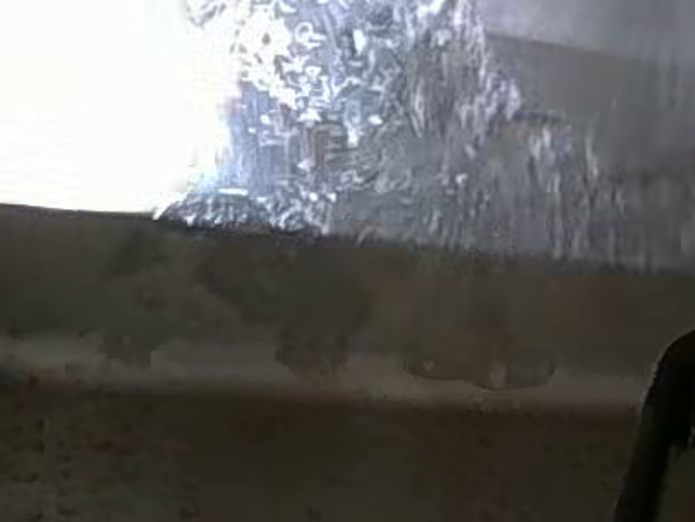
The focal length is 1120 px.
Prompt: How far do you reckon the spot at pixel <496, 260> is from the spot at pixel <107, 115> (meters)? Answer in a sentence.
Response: Measured in 3D, the distance from the spot at pixel <496, 260> to the spot at pixel <107, 115> is 0.128 m.

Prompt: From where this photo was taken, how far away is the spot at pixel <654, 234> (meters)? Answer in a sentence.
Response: The depth at the spot at pixel <654, 234> is 0.399 m.

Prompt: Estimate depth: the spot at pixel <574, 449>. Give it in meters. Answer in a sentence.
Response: The spot at pixel <574, 449> appears at a camera distance of 0.376 m.

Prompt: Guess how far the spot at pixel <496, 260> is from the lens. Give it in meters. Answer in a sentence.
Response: The spot at pixel <496, 260> appears at a camera distance of 0.391 m.

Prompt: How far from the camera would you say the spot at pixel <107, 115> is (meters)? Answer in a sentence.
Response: The spot at pixel <107, 115> lies at roughly 0.357 m from the camera.

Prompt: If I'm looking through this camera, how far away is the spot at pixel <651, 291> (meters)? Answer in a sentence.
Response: In camera coordinates, the spot at pixel <651, 291> has a depth of 0.403 m.

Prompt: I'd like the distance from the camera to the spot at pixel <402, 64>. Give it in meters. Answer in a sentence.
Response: The distance between the lens and the spot at pixel <402, 64> is 0.364 m.

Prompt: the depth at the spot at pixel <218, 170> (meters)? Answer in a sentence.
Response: From where the picture was taken, the spot at pixel <218, 170> is about 0.366 m away.

